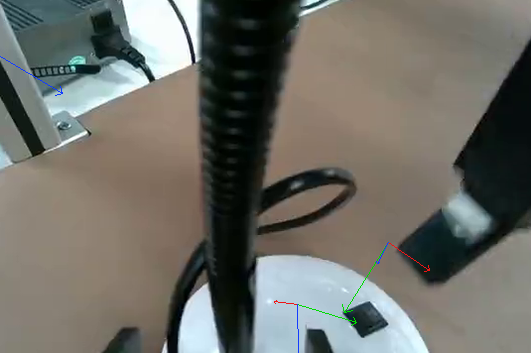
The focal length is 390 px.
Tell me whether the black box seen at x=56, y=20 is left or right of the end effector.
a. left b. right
a. left

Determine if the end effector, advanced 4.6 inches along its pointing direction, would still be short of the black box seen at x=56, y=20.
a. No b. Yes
b. Yes

